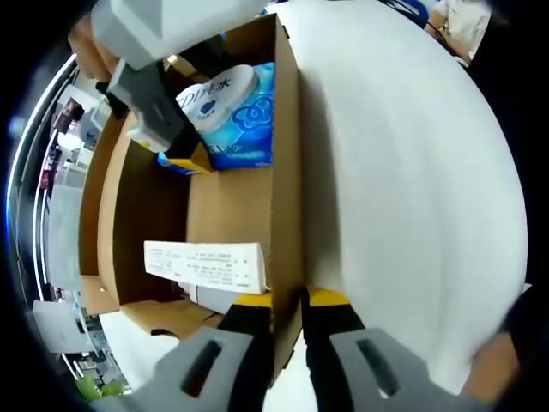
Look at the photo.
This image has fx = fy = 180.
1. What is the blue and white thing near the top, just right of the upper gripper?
A pack of wipes
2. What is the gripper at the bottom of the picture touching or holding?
The cardboard box's side
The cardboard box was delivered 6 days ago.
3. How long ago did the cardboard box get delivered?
6 days ago
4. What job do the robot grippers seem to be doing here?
Packing or handling a box
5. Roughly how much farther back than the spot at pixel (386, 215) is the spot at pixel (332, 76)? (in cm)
4 centimetres
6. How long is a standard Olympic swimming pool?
An Olympic swimming pool is 50 metres long.
